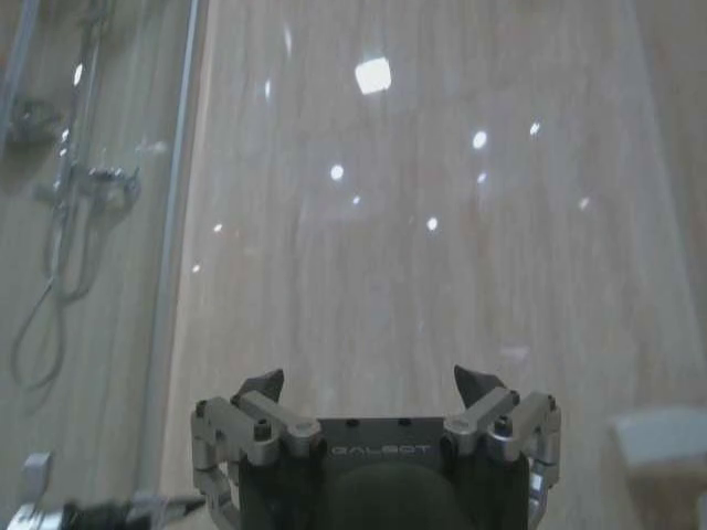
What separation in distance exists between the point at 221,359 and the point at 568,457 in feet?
2.456

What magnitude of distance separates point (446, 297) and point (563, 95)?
36.7 cm

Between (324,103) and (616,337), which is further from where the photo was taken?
(324,103)

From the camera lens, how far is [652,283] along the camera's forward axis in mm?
584

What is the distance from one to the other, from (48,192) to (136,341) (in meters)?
0.589

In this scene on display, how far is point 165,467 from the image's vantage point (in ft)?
2.853

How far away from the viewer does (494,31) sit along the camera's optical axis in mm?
751

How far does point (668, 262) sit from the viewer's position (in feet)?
1.895

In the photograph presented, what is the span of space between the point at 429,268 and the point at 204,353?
1.918 feet

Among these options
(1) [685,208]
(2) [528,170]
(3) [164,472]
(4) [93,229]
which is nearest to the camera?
(1) [685,208]

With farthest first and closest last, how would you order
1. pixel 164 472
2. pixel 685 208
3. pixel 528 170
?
pixel 164 472 > pixel 528 170 > pixel 685 208

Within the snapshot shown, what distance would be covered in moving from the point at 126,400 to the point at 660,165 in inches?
45.70

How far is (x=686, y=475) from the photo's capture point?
509mm

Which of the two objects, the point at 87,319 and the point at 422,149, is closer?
the point at 422,149

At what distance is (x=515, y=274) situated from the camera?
2.206 ft

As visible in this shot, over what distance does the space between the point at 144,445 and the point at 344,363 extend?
52.9 centimetres

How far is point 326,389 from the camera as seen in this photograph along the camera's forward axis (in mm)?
761

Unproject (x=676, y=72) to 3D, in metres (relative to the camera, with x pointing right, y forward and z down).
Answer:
(0.489, 0.539, -0.228)

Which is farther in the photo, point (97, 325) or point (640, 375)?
point (97, 325)

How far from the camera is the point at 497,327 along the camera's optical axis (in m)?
0.668

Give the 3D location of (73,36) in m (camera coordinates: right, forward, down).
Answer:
(-0.961, 1.196, -0.596)

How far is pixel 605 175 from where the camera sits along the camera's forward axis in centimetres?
63.7

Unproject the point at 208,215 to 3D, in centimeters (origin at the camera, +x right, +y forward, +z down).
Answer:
(-40.7, 97.5, -11.4)
